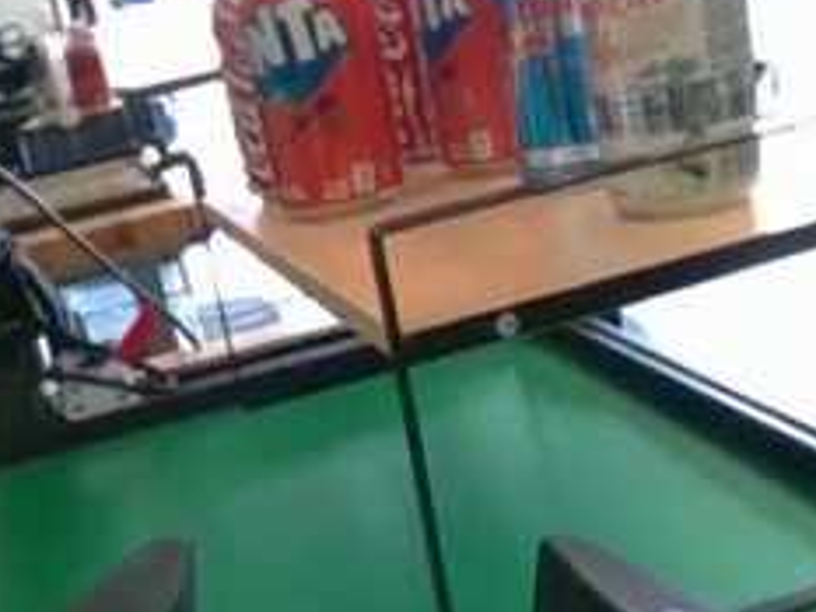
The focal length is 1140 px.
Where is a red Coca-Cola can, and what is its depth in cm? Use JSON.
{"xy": [309, 22], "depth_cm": 53.7}
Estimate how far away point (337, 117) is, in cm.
55.4
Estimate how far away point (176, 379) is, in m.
0.84
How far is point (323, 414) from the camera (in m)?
0.79
